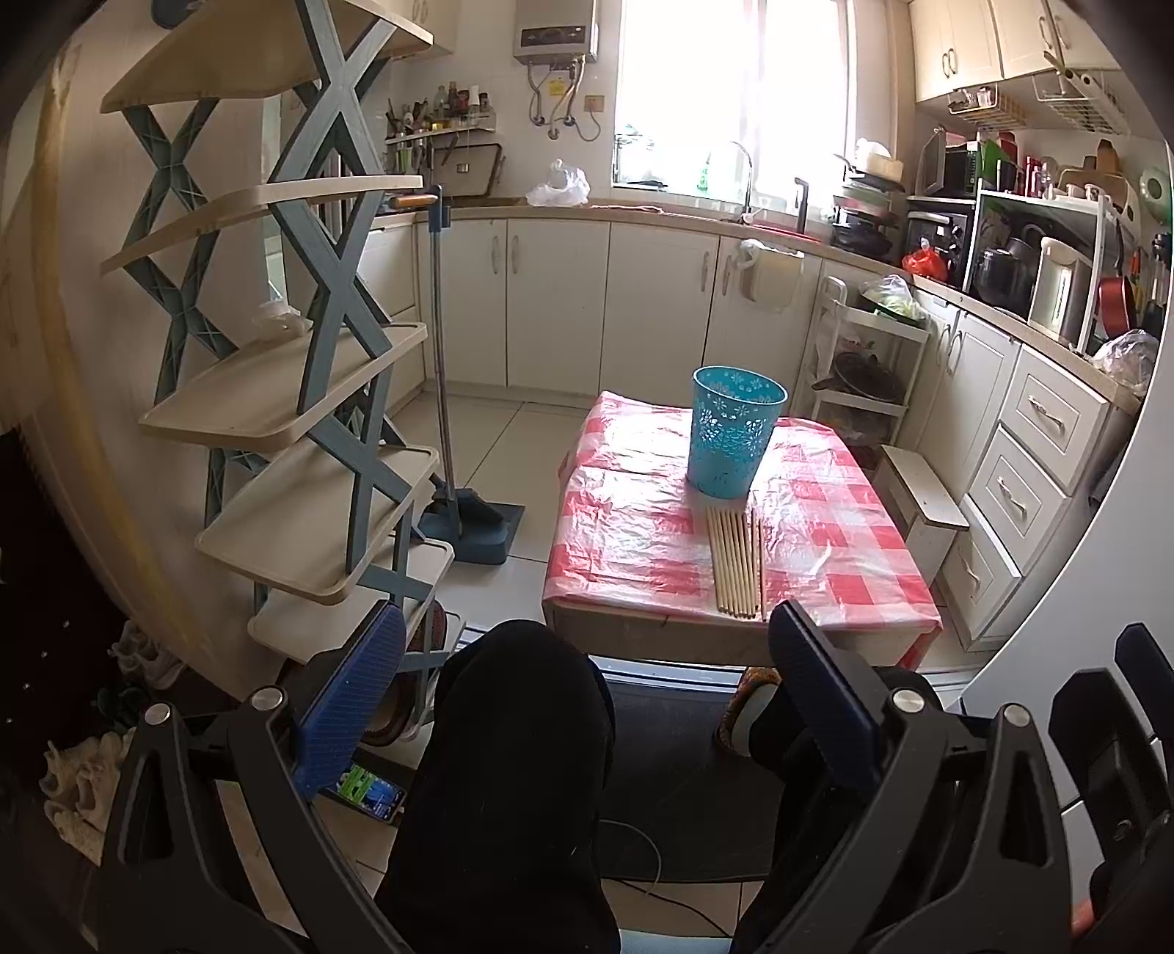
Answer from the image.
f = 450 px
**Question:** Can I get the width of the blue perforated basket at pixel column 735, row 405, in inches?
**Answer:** Probably around 4.4 inches.

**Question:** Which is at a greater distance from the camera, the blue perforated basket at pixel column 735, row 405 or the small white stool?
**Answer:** The small white stool, it's more distant.

